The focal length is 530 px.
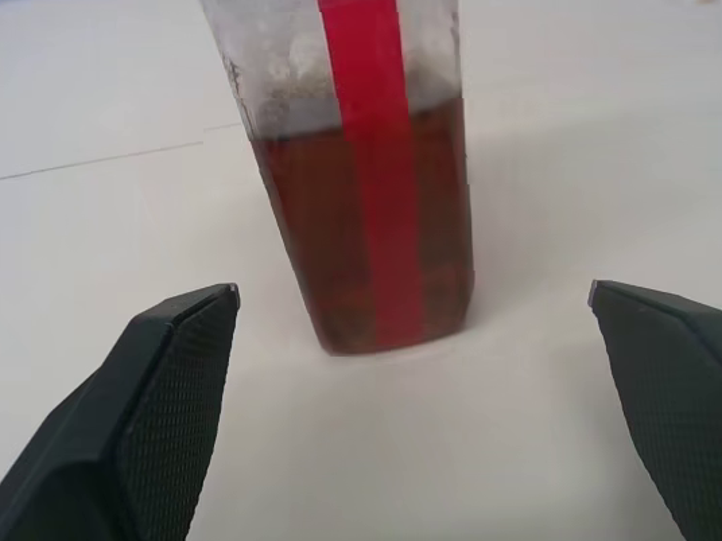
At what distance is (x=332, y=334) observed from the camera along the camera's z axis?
0.448 feet

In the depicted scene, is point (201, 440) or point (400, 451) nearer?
point (201, 440)

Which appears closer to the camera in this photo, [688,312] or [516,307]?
[688,312]

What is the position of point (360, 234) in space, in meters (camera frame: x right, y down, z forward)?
(0.000, -0.008, 0.119)

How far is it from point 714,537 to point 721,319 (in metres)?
0.028

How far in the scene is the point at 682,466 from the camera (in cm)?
7.3

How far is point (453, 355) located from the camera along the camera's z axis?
138mm

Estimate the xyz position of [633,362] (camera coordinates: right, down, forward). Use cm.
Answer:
(4.4, 1.5, 8.5)

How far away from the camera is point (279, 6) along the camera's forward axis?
3.71 inches

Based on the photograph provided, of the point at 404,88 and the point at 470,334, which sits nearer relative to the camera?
the point at 404,88

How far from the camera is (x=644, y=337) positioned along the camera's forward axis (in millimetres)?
82

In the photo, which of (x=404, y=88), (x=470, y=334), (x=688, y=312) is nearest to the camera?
(x=688, y=312)

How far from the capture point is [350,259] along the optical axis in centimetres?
12.2

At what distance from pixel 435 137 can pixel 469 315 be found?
0.056 m

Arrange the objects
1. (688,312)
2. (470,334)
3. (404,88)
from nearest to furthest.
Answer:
(688,312) < (404,88) < (470,334)

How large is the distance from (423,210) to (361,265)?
19 millimetres

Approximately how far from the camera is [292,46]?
0.098 m

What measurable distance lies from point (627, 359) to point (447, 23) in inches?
2.65

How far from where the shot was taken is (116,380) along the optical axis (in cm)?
6.7

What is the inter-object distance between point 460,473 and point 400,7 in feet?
0.303

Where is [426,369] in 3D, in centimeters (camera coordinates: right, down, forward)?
(1.7, 2.5, 13.6)

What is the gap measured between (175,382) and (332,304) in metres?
0.060

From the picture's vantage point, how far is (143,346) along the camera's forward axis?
0.236 ft
